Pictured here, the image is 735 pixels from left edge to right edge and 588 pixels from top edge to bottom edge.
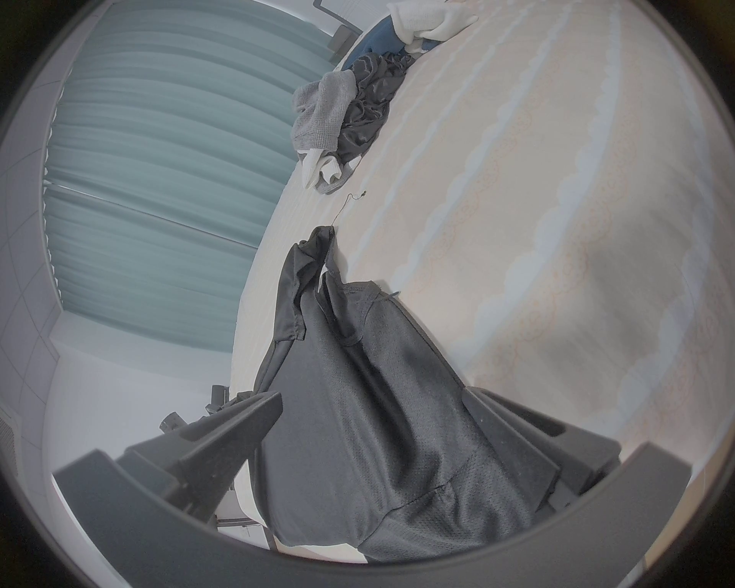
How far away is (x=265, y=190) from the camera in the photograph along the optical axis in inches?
51.19

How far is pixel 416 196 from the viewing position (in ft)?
0.540

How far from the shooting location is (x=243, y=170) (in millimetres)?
1140

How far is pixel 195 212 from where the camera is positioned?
116.7cm

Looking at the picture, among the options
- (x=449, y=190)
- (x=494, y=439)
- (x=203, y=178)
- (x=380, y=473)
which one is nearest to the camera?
(x=494, y=439)

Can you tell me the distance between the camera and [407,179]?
0.180m

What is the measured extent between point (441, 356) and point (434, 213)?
0.349ft

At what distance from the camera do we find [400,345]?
13.6cm

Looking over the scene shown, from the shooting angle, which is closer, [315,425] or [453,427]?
[453,427]

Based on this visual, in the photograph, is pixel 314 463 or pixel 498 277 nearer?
pixel 498 277

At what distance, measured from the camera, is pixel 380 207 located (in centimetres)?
20.4

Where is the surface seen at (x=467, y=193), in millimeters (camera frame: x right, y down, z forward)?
(73, -73, 125)

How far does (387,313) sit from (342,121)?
28.4cm

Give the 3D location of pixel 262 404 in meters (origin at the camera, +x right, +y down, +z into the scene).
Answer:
(-0.044, 0.047, 0.072)

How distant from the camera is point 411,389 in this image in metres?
0.119

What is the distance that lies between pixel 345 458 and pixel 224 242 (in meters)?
1.830

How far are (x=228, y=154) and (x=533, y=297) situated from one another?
170.4 centimetres

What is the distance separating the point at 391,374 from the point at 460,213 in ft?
0.407

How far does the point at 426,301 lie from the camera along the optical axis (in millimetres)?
134

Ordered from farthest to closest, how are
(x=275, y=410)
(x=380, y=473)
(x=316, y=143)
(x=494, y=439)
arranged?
(x=316, y=143), (x=380, y=473), (x=275, y=410), (x=494, y=439)

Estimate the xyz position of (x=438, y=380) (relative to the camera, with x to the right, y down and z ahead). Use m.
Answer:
(0.042, 0.050, 0.106)

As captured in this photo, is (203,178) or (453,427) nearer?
(453,427)

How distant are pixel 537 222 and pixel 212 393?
2868mm
